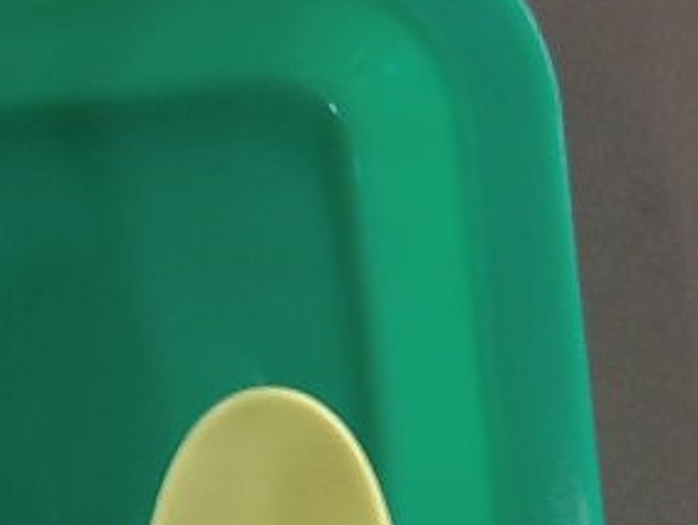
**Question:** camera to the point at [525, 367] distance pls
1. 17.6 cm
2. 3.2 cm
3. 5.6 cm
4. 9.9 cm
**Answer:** 1

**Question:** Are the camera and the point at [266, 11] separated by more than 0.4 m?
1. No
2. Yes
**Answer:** 1

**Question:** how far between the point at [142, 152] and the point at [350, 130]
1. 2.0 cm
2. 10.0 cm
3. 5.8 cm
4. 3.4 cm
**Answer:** 4

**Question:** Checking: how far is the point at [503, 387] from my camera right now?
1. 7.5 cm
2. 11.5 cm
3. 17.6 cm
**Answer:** 3

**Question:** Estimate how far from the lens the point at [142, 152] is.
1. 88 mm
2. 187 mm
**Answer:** 2

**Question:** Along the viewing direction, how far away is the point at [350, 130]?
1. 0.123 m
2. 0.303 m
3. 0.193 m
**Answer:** 3

